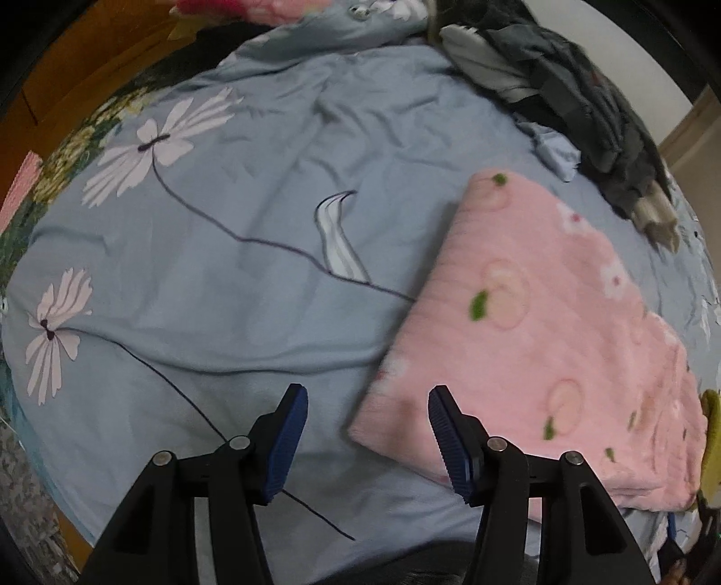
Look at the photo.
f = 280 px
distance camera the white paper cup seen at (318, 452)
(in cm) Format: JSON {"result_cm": null}
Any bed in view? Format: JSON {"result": true}
